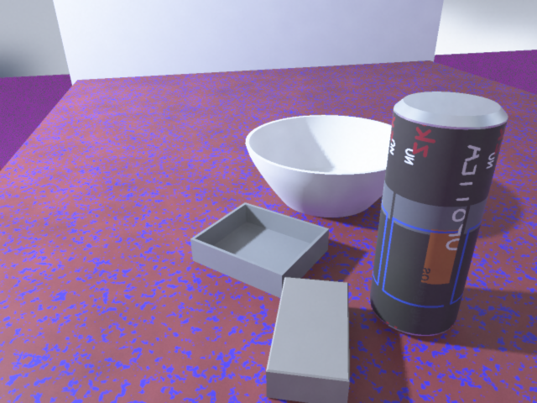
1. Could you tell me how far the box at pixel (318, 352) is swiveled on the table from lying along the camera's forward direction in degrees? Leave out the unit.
9
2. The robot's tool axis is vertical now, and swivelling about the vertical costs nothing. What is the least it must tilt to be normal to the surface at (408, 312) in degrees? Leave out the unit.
90
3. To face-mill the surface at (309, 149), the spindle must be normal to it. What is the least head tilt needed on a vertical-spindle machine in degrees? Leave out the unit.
58
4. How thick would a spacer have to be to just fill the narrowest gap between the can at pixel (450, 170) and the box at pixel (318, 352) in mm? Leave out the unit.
15
